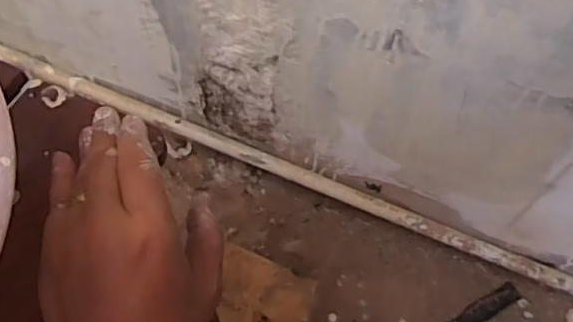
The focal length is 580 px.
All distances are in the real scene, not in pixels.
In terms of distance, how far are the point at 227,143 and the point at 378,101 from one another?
0.26 m

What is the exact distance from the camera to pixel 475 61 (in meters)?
0.53

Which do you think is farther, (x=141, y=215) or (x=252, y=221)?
(x=252, y=221)

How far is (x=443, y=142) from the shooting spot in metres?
0.64

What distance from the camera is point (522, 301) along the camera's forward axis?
30.79 inches

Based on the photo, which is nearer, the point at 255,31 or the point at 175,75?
the point at 255,31

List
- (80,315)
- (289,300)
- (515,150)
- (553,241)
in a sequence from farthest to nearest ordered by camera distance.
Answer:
(289,300) → (553,241) → (515,150) → (80,315)

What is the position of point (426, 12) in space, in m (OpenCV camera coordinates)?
(0.124, -0.131, 0.513)

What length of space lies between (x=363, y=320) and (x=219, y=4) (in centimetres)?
44.3

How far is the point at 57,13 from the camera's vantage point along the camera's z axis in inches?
29.97

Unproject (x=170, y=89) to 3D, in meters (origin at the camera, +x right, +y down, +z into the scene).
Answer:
(-0.156, -0.096, 0.793)

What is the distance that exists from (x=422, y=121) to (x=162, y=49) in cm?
33.3

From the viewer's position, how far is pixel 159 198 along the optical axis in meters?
0.29

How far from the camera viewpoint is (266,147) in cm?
81.3

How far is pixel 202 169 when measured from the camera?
0.89 meters

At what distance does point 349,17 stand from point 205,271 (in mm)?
331

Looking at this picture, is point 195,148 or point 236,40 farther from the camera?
point 195,148

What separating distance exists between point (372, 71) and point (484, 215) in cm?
25.7

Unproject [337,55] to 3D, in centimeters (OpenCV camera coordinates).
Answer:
(5.4, -11.0, 60.6)

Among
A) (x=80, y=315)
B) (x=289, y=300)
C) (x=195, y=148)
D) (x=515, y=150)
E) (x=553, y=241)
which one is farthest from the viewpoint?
(x=195, y=148)

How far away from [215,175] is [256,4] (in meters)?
0.34

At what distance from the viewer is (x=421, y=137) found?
2.148 feet

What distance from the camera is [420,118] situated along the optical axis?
0.63 m
